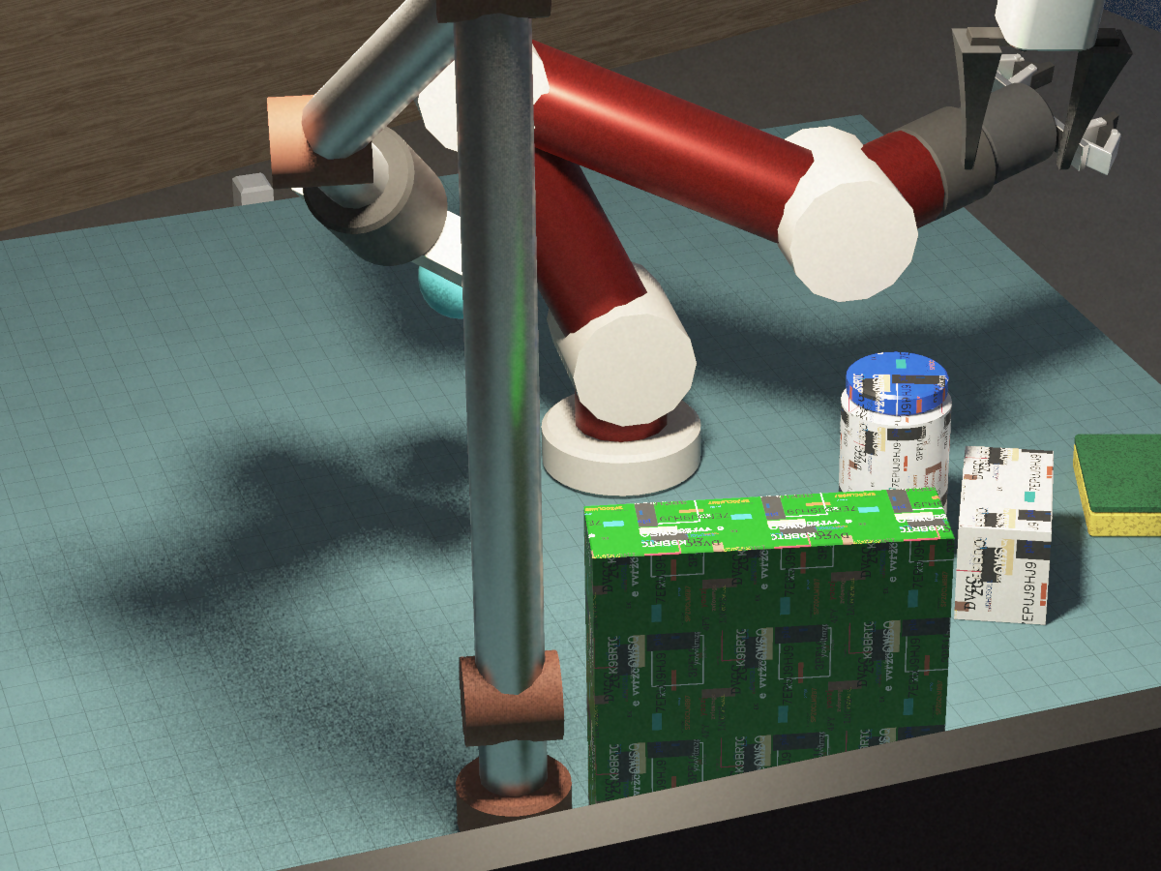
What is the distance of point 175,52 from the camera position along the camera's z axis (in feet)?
16.151

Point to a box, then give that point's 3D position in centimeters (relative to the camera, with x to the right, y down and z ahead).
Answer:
[1004,535], at (28.2, 6.6, 204.2)

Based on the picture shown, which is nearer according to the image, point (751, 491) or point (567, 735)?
point (567, 735)

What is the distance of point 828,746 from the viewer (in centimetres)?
171.6

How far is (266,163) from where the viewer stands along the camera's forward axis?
509.3cm

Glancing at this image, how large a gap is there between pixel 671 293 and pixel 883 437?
0.498m

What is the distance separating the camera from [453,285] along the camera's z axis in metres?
2.042

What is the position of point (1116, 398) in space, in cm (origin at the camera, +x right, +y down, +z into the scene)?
(41.0, -2.9, 235.8)

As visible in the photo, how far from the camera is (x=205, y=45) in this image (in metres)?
4.950

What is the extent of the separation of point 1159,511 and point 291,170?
2.385 feet

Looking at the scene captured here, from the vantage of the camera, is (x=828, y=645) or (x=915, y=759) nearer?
(x=915, y=759)

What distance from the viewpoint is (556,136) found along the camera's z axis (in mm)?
2089

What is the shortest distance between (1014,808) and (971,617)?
46.31 inches

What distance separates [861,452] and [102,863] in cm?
58.5

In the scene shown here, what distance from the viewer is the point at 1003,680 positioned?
6.598 ft

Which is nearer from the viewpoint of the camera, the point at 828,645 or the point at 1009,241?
the point at 828,645

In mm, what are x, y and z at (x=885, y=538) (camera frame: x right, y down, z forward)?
(165, 56, 1658)

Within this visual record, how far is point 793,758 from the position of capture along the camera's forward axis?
1718 millimetres
